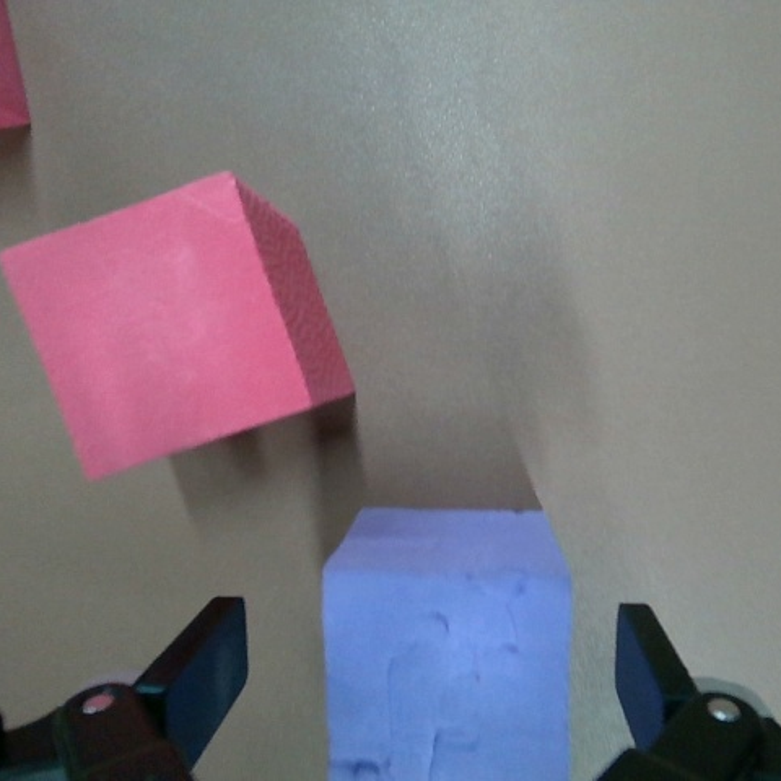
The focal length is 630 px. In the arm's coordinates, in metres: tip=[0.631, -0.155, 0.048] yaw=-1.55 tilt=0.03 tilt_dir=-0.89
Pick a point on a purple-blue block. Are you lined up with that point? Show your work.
Purple-blue block: at (446, 602)
Going straight down, the gripper lands at: (432, 636)
Error right in the picture: about 0.004 m
Error up in the picture: about 0.012 m
Picture right, in the arm's axes = (cos(yaw), sin(yaw)) = (cos(-1.55), sin(-1.55)) = (0.021, -1.000)
Picture up, in the arm's axes = (-sin(yaw), cos(yaw)) = (1.000, 0.021)
Move = error right * picture right + error up * picture up = 0.004 * (0.021, -1.000) + 0.012 * (1.000, 0.021) = (0.012, -0.004) m
New position = tip + move = (0.631, -0.155) + (0.012, -0.004) = (0.643, -0.159) m
Distance to move = sqrt(0.012^2 + (-0.004)^2) = 0.013 m
Lined up (within 0.02 m)? 0.013 < 0.02, so yes
